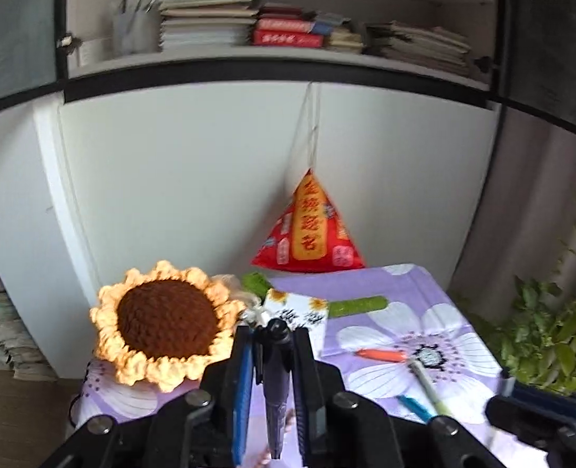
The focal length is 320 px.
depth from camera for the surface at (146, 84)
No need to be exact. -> 52 cm.
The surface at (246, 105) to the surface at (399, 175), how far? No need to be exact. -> 40 cm.
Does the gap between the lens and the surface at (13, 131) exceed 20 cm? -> Yes.
